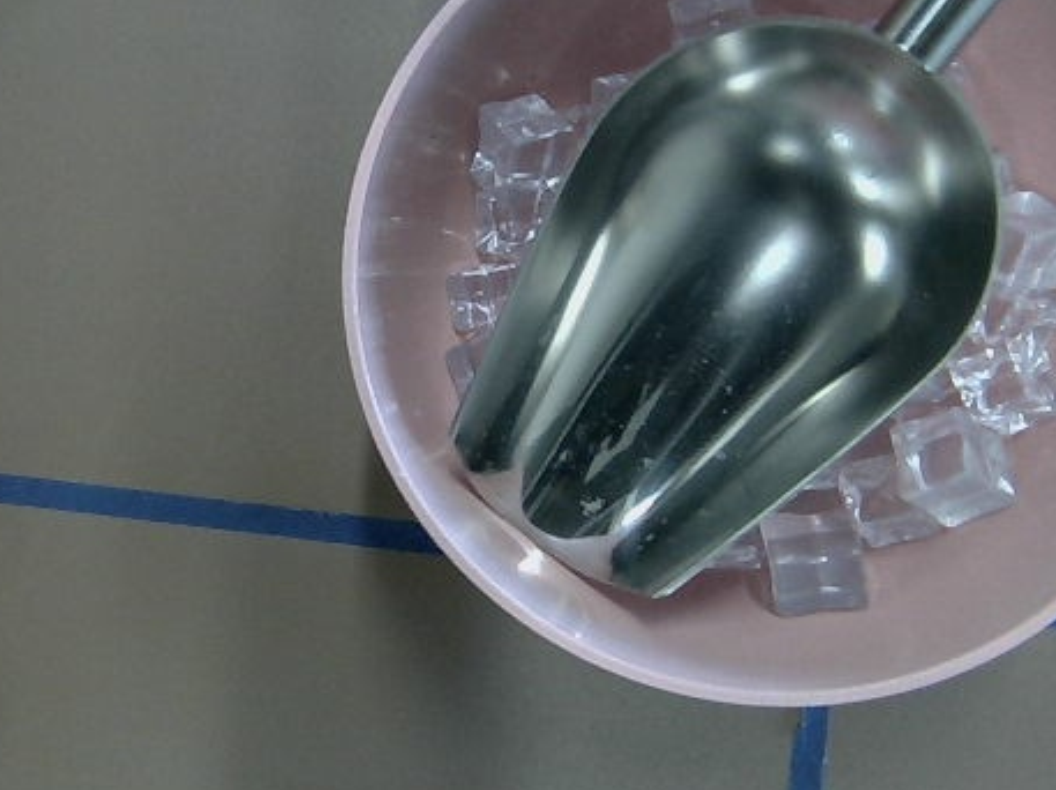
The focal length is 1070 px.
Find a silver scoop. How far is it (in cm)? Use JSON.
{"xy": [761, 259], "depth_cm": 25.8}
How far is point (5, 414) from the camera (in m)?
0.367
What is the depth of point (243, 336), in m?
0.359
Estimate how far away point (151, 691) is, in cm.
35.6
